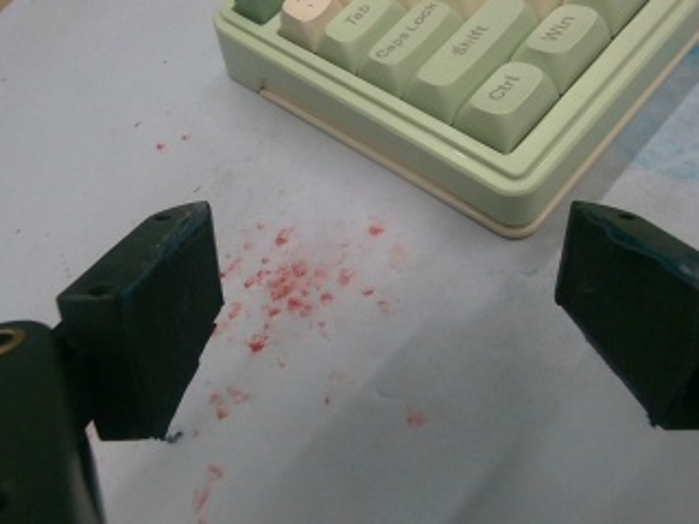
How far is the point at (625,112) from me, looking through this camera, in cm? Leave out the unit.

13.0

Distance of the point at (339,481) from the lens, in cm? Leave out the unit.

11.7

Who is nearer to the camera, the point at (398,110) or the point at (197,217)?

point at (197,217)

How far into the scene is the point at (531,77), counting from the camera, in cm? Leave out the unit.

11.8

